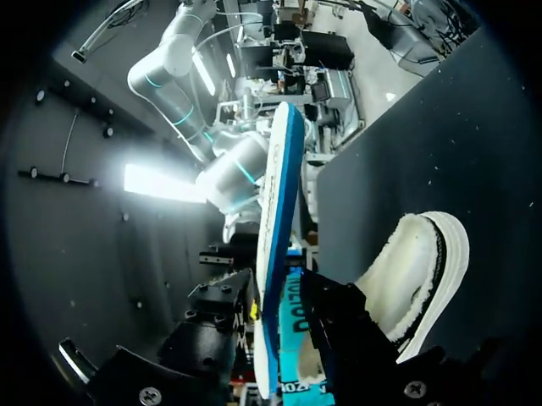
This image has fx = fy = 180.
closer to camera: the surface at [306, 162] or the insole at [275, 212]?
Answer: Should be the insole at [275, 212].
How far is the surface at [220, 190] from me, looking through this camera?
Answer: 34.1 centimeters from the camera.
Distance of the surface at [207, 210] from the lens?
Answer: About 468.8 centimeters from the camera.
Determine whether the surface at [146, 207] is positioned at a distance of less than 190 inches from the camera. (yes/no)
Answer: yes
